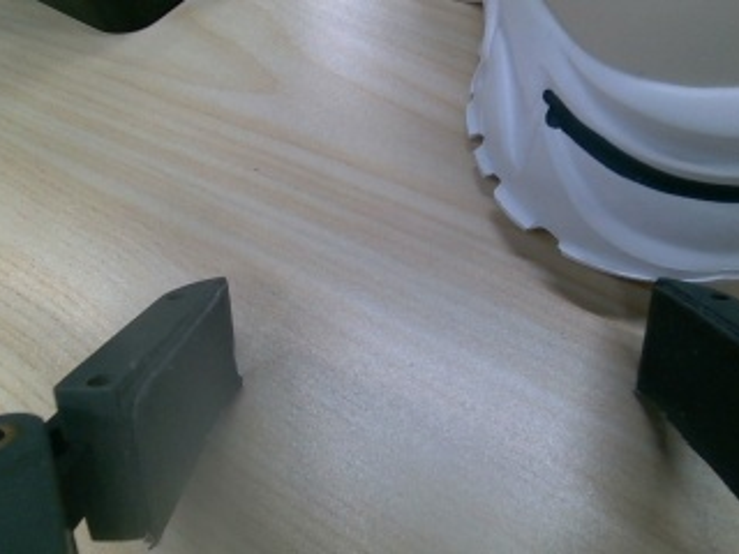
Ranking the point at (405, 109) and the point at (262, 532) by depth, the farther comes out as the point at (405, 109).
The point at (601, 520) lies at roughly 3.5 inches from the camera.
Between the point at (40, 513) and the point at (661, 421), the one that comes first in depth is the point at (40, 513).
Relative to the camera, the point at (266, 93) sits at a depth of 5.6 inches.
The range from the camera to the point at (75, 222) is 4.9 inches.
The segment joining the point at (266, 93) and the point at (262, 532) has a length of 4.4 inches.
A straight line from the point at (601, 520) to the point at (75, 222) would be 5.2 inches long.
